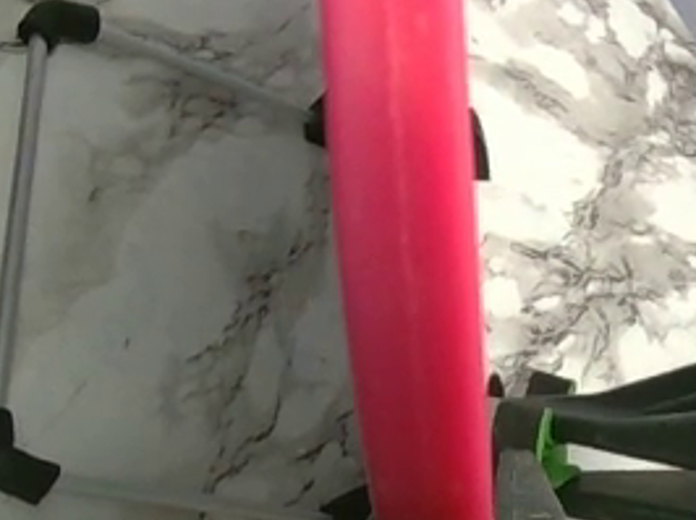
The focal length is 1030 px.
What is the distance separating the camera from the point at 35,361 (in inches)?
10.95

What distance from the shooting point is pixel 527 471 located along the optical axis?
0.13 meters

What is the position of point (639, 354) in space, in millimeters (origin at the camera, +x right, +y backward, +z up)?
(129, -440, -41)

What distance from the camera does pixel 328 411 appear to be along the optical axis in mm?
323

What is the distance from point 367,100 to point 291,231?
0.29m

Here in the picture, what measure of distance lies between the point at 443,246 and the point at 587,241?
0.41 m

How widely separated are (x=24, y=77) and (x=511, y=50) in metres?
0.25

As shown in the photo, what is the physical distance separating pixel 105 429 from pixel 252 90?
0.14m

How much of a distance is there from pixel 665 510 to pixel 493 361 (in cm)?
14.1

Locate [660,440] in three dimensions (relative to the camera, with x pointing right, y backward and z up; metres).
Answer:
(0.077, -0.245, -0.045)

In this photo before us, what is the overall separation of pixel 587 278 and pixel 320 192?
139mm

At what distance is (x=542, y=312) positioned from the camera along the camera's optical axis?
413mm

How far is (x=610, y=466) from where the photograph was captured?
0.30 m

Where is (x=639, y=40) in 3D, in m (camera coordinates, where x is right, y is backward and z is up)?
(0.170, -0.590, 0.128)

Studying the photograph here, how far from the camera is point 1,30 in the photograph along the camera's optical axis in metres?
0.33

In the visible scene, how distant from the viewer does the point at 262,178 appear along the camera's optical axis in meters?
0.36

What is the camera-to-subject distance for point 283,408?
0.31 m

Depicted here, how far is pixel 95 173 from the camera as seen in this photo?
319 millimetres
